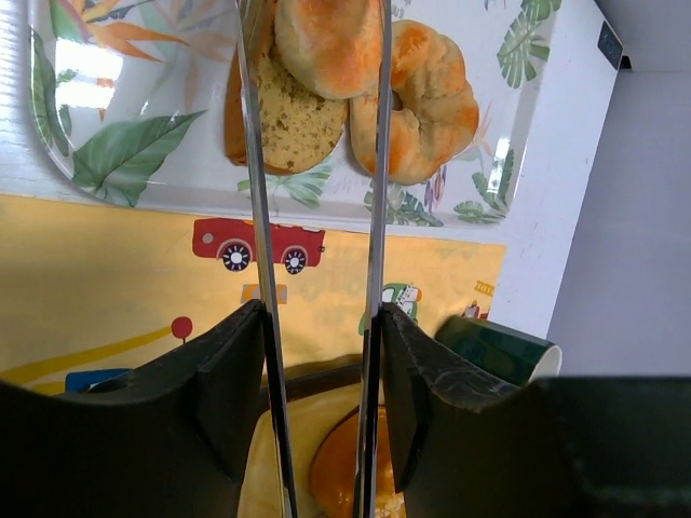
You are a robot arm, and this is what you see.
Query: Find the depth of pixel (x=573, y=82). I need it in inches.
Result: 22 inches.
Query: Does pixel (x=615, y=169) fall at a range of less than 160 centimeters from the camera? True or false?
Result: True.
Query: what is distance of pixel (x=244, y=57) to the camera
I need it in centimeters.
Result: 22 centimeters.
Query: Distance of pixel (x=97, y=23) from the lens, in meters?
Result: 0.19 meters.
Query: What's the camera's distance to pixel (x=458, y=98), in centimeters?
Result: 30 centimeters.
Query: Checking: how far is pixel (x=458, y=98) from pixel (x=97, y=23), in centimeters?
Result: 22 centimeters.
